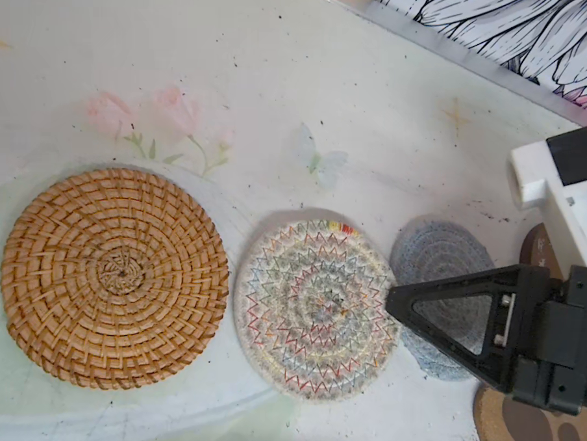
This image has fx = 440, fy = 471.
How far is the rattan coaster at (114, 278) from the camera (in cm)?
21.2
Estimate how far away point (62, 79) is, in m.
0.237
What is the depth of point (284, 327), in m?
0.253
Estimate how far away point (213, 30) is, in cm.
28.5
